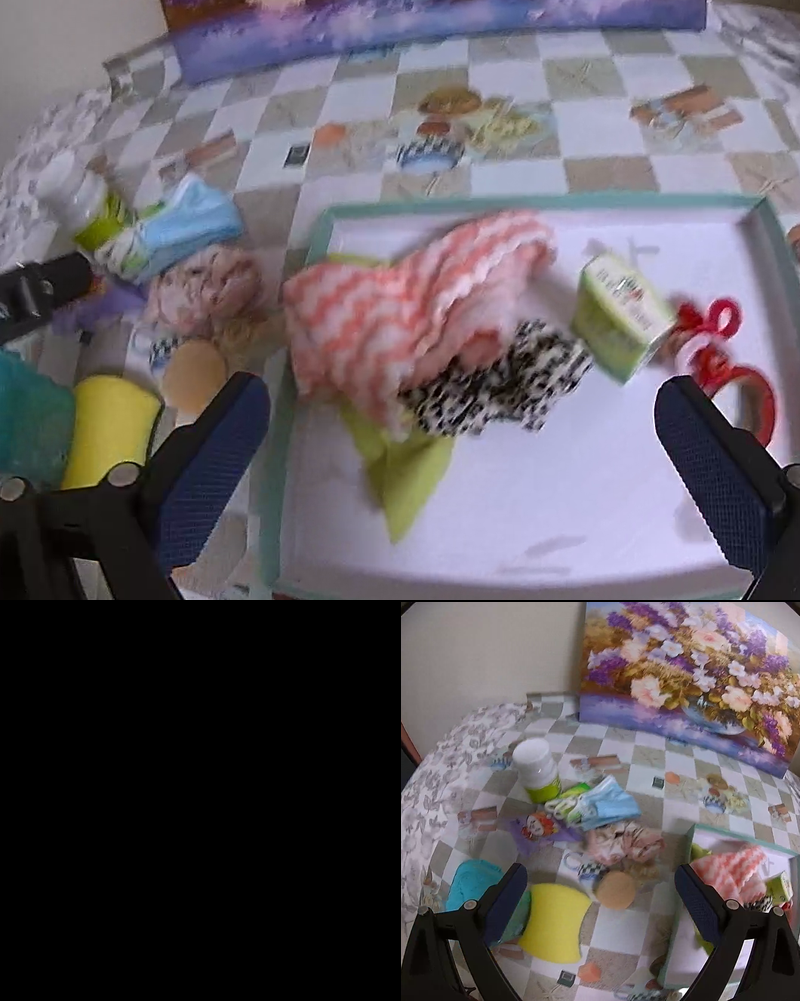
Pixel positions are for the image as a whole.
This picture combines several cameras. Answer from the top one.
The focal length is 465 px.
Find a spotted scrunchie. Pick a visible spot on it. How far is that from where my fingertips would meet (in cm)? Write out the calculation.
Where the fingertips would meet: pixel (461, 367), depth ≈ 12.9 cm
Spotted scrunchie: pixel (511, 388), depth ≈ 21.3 cm
Forward = object depth − fingertip depth = 21.3 − 12.9 = 8.4 cm
Right of the fingertips ≈ 2.4 cm
Down from the fingertips ≈ 3.4 cm
Total distance = √(forward² + right² + down²) = √(8.4² + 2.4² + 3.4²) = 9.4 cm
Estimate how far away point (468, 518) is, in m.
0.20
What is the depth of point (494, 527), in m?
0.20
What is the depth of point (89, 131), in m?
0.48
